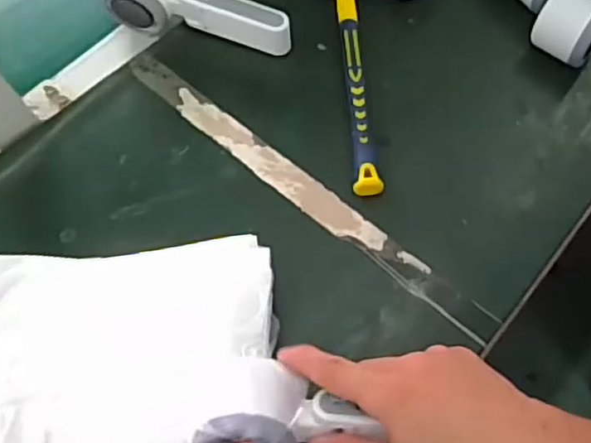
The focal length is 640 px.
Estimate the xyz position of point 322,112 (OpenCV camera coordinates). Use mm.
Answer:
(25, -99, 574)

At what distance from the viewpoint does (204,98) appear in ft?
1.92

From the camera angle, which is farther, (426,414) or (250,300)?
(250,300)

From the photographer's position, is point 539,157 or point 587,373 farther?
point 587,373

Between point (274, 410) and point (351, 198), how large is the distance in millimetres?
213

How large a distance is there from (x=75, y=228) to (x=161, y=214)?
6.5 cm

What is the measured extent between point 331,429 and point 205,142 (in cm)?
28.0

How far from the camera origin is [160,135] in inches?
22.39

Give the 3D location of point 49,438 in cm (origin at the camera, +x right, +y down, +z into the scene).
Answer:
(-14.5, 13.0, 42.1)

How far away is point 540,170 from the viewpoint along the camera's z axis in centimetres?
56.6

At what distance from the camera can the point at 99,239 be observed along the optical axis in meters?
0.54

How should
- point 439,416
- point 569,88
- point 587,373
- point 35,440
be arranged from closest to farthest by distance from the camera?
point 439,416, point 35,440, point 569,88, point 587,373

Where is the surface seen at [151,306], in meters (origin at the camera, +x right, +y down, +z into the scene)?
(-0.096, 0.057, 0.462)

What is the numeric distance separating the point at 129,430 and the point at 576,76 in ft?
1.54

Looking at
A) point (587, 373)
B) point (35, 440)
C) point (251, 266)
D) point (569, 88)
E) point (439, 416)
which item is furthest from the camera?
point (587, 373)

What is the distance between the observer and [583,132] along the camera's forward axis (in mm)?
535

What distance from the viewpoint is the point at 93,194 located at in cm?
55.3

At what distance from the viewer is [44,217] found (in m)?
0.55

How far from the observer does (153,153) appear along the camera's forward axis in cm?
56.4

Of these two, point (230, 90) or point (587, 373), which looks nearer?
point (230, 90)

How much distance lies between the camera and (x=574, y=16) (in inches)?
20.51

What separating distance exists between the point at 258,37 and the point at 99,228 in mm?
212

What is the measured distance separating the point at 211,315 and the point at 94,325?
7.5 centimetres
